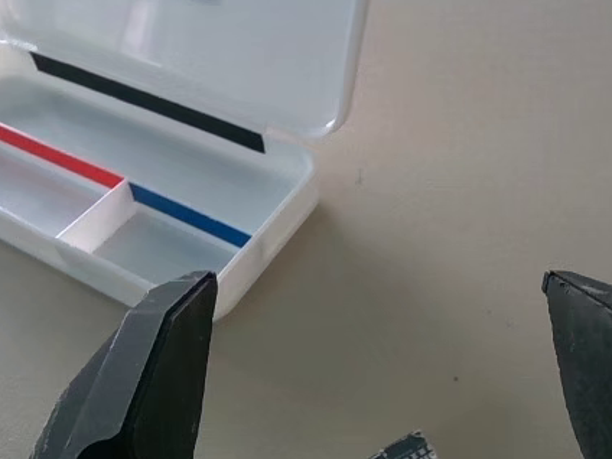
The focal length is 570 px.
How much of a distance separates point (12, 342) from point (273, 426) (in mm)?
93

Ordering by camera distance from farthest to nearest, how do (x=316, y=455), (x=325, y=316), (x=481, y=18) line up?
(x=481, y=18) > (x=325, y=316) > (x=316, y=455)

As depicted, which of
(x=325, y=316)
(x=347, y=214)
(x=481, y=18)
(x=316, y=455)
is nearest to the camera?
(x=316, y=455)

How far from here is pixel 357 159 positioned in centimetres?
25.4

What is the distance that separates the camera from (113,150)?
0.847 ft

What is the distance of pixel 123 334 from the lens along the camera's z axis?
9.4 cm

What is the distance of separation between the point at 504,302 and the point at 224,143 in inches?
5.37

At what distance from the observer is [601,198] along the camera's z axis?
230 millimetres

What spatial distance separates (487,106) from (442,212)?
82mm

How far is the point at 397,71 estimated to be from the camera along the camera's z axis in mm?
302

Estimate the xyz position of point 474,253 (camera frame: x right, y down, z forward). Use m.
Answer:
(0.063, 0.009, 0.212)

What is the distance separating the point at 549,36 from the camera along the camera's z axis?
1.066 ft

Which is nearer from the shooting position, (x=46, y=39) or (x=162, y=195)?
(x=162, y=195)

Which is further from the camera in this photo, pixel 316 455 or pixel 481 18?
pixel 481 18

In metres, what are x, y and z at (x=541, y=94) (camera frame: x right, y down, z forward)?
(0.119, -0.068, 0.284)

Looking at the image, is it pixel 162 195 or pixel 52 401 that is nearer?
pixel 52 401

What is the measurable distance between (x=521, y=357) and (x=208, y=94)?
16.2 centimetres

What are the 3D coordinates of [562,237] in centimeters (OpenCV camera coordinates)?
(10.0, 0.3, 21.6)

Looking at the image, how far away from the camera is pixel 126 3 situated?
25.1 centimetres

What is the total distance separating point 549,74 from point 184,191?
0.653 feet

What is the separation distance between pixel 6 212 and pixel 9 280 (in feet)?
0.082

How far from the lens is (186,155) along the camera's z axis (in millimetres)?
257

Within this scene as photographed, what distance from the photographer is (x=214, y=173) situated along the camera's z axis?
247mm
